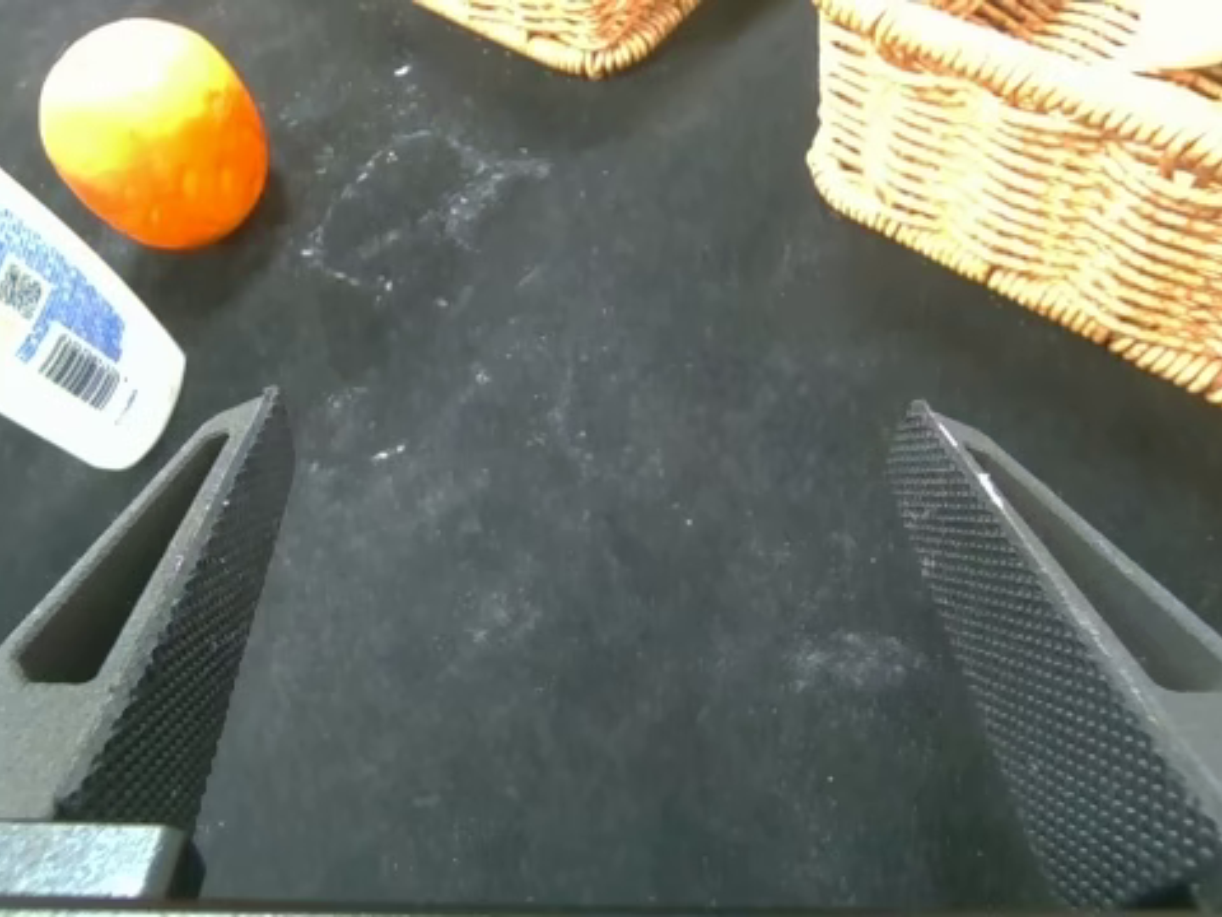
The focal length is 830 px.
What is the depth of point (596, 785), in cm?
19.1
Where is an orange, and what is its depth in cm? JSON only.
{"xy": [146, 113], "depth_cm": 27.4}
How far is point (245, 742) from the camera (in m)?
0.224
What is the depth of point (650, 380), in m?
0.235
